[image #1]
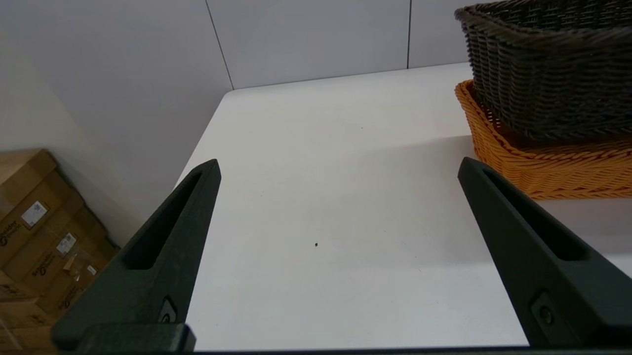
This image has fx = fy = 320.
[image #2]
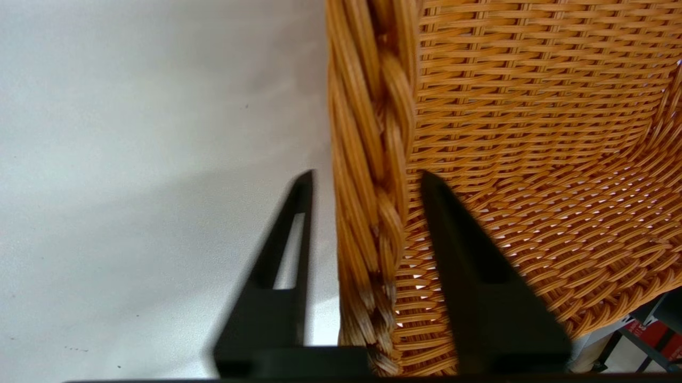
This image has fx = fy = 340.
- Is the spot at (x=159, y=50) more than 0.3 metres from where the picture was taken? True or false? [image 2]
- False.
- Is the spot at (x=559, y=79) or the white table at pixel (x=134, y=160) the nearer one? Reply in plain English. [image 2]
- I'd say the white table at pixel (x=134, y=160).
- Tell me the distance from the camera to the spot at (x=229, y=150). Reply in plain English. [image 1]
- 0.541 metres from the camera.
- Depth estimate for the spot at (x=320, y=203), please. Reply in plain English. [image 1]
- Approximately 0.418 metres.
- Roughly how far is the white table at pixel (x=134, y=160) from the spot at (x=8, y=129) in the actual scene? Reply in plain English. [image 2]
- Best guess: 0.035 metres.
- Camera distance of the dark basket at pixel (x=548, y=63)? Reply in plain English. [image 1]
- Around 0.269 metres.
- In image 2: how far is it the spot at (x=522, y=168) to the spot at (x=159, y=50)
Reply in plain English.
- About 0.170 metres apart.
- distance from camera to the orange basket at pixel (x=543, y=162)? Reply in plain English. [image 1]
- Estimated at 0.293 metres.
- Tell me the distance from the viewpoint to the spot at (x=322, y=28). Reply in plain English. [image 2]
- Close to 0.131 metres.
